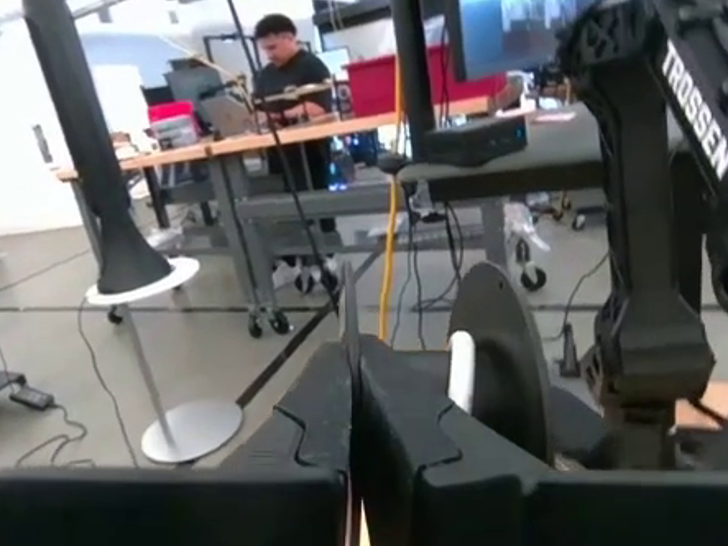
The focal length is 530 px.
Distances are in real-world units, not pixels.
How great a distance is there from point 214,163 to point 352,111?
0.788 m

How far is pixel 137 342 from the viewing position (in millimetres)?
1813

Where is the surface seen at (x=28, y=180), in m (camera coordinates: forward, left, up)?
(5.123, 3.476, 0.964)

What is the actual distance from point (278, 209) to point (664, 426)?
2.029 metres

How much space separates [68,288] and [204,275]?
110.9 cm

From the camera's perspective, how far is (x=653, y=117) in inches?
16.45

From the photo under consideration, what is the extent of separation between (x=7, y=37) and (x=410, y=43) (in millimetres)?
5546

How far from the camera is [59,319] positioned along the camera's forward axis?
3.324 metres

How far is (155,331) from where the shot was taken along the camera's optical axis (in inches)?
115.22

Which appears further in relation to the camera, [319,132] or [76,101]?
[319,132]

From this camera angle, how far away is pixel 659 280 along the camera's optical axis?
457 mm

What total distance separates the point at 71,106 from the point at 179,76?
221.1 centimetres

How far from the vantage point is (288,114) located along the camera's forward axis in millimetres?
2417

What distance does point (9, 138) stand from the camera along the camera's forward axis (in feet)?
16.318

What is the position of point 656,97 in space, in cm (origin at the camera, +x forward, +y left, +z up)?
(41.2, -21.1, 12.8)

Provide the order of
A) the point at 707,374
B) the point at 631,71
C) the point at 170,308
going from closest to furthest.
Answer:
the point at 631,71
the point at 707,374
the point at 170,308

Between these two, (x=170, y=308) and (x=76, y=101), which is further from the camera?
(x=170, y=308)

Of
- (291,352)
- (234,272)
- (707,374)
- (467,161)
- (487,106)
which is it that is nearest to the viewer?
(707,374)

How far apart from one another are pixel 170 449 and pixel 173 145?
1.578 meters

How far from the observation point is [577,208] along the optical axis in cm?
347.5

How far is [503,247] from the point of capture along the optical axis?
2.128 meters

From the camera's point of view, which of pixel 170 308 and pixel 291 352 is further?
pixel 170 308

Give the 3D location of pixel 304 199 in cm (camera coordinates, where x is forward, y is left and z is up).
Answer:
(232.4, 26.7, 32.1)
